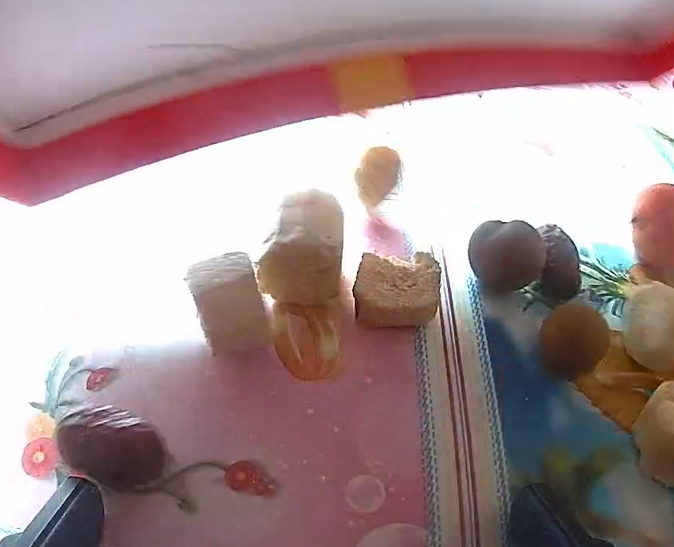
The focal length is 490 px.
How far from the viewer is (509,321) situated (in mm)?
152

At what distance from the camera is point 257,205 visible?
184 millimetres

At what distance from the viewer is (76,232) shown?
17.3 cm

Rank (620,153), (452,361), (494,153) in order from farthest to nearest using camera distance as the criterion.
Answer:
(620,153)
(494,153)
(452,361)

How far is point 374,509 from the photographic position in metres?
0.107

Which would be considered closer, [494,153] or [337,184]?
[337,184]

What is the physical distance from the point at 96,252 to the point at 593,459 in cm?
17.9

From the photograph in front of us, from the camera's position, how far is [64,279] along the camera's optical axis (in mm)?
156

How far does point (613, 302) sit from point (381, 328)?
0.300ft

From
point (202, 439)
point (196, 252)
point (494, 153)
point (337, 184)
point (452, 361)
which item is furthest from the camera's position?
point (494, 153)

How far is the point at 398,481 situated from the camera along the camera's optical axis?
113 mm

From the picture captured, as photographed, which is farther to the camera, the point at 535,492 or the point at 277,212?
the point at 277,212

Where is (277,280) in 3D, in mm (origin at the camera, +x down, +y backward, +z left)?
(2, -141, 17)

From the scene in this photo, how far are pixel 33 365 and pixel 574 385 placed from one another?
0.552ft

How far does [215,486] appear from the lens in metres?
0.109

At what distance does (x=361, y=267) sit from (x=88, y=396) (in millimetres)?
88

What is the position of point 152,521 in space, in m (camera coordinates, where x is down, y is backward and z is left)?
(0.059, -0.101, 0.044)

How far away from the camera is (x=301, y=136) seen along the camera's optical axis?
0.726 feet

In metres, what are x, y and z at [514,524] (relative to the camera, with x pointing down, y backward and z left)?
(0.058, -0.101, -0.044)

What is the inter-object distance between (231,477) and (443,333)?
0.076 m

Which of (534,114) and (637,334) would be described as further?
(534,114)

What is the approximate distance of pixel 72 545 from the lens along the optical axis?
0.265 ft

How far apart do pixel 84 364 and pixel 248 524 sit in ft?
0.230
